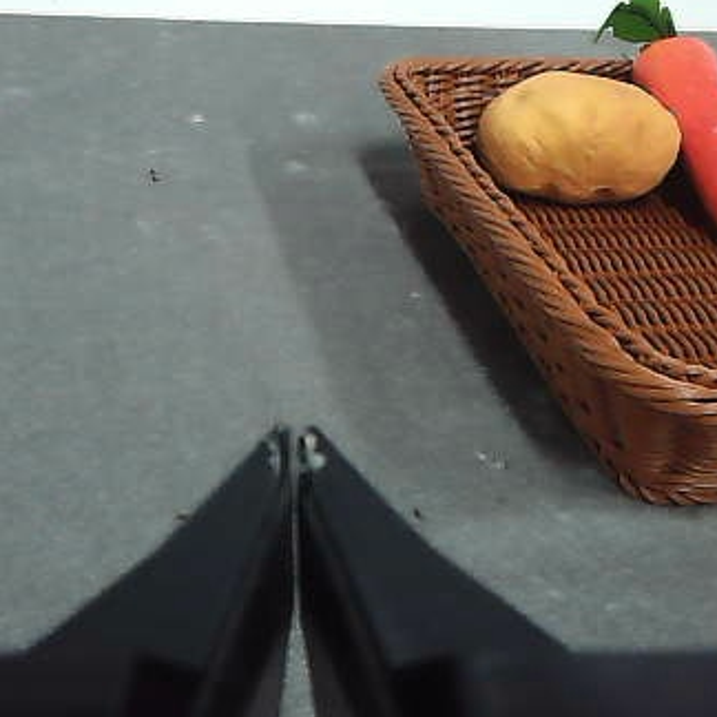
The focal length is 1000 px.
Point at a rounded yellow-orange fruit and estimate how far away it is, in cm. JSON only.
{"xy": [567, 136], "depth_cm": 46.2}
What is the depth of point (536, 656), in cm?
5.8
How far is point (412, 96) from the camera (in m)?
0.463
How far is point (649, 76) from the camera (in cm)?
50.2
